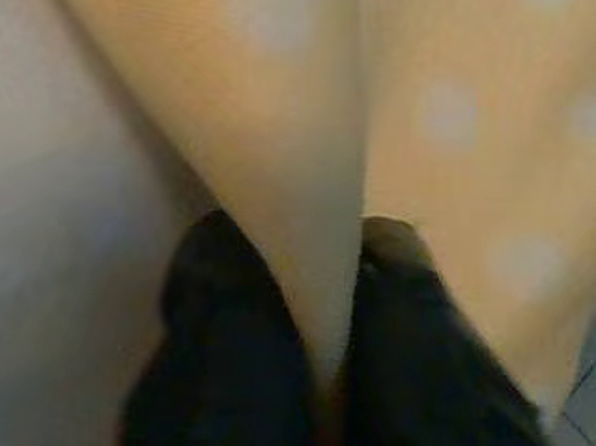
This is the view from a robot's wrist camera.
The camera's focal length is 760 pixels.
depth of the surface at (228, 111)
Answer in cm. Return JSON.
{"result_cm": 6.6}
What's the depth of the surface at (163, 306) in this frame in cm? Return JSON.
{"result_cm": 7.5}
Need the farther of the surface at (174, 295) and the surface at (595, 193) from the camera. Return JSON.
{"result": "surface at (595, 193)"}
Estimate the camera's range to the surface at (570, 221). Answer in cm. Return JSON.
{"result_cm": 12.0}
